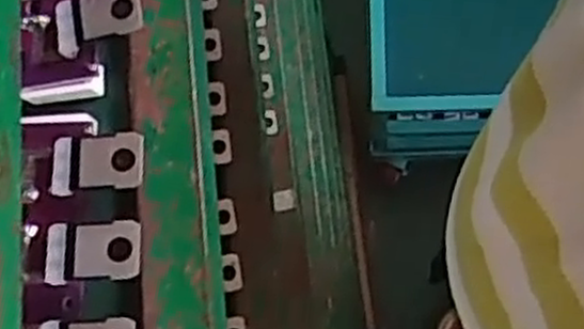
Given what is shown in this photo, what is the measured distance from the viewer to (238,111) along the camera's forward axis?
0.40m

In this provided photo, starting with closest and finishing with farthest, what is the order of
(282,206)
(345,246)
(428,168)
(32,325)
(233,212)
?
(32,325)
(233,212)
(282,206)
(345,246)
(428,168)

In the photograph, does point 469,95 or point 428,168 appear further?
point 428,168

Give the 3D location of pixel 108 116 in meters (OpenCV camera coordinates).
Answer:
(-0.056, -0.015, 0.266)

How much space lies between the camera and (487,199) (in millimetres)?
324

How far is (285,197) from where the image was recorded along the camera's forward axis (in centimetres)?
53.5

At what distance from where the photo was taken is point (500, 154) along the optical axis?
0.32 metres

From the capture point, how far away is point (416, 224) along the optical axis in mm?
1364

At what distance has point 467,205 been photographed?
0.34 meters

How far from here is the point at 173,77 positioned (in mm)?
260

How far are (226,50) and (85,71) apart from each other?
0.15 meters

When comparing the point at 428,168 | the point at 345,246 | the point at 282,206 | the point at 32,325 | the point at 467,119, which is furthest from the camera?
the point at 428,168

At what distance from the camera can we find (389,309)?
1.34m

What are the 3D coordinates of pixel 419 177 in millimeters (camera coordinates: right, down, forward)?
(208, 22, 1371)

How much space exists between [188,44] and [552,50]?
126mm

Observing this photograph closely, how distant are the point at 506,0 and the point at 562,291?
0.93m

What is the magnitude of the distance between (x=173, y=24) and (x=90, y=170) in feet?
0.17

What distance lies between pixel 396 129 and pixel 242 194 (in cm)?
90.7

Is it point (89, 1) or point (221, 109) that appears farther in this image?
point (221, 109)

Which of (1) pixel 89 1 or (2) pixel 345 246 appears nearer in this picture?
(1) pixel 89 1

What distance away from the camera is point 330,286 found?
3.421 ft

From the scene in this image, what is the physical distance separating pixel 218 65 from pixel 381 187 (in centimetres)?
99.0

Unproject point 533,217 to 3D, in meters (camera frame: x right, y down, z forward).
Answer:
(0.089, 0.020, 0.307)
